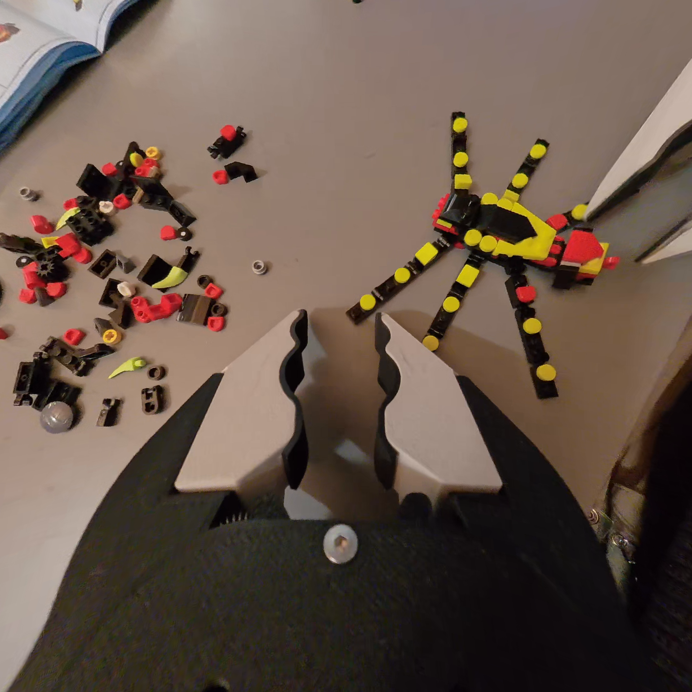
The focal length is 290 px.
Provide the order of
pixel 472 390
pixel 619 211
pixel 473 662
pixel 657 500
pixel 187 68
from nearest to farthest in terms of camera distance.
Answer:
pixel 473 662
pixel 472 390
pixel 657 500
pixel 619 211
pixel 187 68

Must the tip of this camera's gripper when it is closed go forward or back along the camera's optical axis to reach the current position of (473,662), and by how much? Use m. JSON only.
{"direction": "back", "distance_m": 0.114}

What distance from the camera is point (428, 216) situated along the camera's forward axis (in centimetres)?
17.2

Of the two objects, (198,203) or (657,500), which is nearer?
(657,500)

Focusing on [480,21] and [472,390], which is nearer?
[472,390]

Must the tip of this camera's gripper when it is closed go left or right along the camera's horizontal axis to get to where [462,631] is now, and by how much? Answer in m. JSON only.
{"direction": "right", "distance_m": 0.016}

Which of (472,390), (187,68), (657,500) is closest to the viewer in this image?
(472,390)

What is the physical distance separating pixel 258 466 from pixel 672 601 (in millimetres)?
164

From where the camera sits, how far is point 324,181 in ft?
0.589

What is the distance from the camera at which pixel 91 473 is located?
0.468ft

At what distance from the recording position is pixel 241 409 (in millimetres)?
82

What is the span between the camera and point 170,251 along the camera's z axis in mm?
170

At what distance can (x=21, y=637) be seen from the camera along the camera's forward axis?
12.7 centimetres

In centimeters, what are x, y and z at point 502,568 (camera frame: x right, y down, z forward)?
(2.6, 3.6, 4.7)

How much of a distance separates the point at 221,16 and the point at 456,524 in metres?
0.340

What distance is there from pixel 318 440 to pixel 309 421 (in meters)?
0.011

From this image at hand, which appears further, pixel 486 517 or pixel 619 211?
pixel 619 211

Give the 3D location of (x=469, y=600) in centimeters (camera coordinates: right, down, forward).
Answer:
(1.9, 3.8, 4.4)

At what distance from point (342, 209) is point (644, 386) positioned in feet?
0.610

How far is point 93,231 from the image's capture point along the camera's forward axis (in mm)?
167

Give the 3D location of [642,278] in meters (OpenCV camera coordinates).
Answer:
(0.163, -0.037, 0.159)

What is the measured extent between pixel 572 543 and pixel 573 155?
221 mm

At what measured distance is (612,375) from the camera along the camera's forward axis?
14.8 centimetres

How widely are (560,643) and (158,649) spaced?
5.5cm

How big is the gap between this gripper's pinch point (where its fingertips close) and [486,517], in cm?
11.0

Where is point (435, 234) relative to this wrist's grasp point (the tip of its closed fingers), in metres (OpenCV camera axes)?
(0.052, -0.050, 0.016)

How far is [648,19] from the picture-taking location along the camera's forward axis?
20.2 centimetres
